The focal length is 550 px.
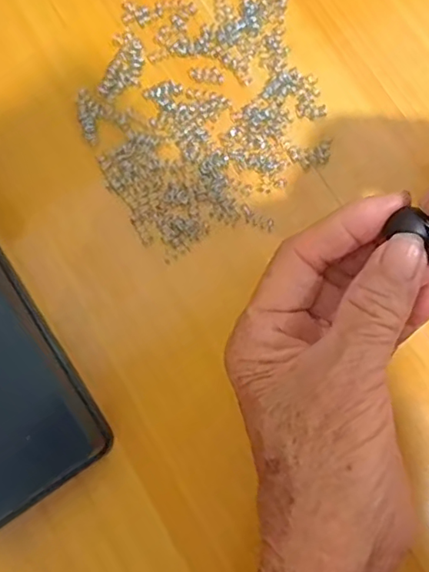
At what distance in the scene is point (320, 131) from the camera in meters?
0.31

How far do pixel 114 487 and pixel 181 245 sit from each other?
0.13 meters

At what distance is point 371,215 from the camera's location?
0.657ft

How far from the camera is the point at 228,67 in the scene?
318 millimetres

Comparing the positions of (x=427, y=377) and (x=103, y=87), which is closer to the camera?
(x=427, y=377)

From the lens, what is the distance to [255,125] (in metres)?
0.31

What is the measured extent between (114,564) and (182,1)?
0.31 m

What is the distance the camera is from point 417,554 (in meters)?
0.27

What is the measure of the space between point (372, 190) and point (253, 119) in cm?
7.8

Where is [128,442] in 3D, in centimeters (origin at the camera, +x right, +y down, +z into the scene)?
(-4.3, 7.9, 28.5)

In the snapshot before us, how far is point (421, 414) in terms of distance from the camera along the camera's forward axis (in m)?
0.28

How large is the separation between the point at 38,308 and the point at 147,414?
0.08 metres

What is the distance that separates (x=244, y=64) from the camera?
31.7 centimetres

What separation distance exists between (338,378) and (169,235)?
151 mm

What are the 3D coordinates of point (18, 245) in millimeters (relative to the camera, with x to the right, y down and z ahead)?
(-108, -23, 309)

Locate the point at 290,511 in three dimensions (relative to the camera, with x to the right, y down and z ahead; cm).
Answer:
(2.4, 7.1, 17.8)

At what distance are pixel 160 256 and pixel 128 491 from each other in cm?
12.1

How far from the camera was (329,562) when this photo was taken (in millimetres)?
175

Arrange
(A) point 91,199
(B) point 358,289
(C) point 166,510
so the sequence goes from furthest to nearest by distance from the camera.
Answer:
(A) point 91,199 > (C) point 166,510 > (B) point 358,289

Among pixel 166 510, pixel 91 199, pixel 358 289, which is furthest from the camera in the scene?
pixel 91 199

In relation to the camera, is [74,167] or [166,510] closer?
[166,510]

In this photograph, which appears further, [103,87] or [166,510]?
[103,87]

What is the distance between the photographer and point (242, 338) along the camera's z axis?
8.13 inches
